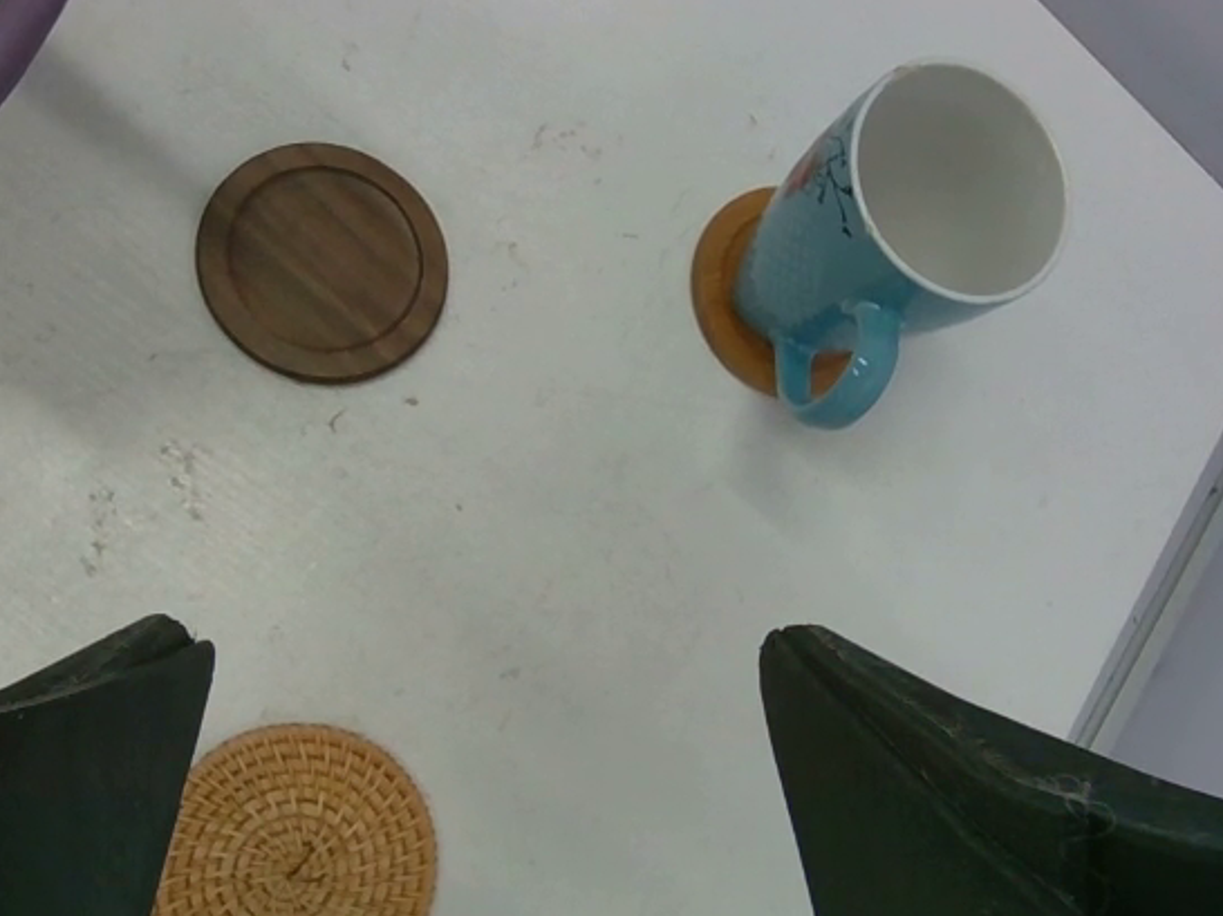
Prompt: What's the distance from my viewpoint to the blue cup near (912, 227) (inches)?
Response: 14.2

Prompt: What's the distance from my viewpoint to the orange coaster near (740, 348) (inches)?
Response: 15.6

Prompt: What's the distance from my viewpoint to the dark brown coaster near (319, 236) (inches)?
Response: 13.8

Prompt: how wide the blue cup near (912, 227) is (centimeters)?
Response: 7.3

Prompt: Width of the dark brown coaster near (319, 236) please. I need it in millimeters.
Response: 90

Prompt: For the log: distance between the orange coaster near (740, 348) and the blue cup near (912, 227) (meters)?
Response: 0.077

